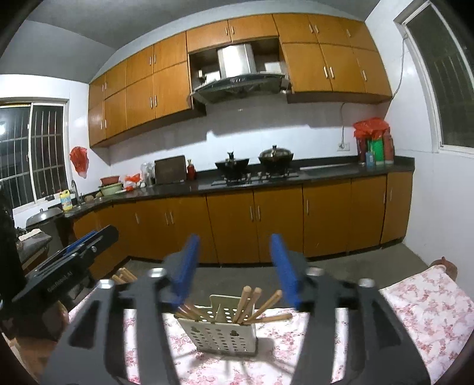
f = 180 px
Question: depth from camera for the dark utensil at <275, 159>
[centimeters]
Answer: It's 147.5 cm away.

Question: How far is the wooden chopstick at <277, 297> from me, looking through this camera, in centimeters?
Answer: It's 16.3 cm away.

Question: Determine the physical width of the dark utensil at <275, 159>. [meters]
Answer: roughly 0.276 m

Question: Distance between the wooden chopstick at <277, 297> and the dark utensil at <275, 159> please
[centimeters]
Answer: Around 139.8 cm.

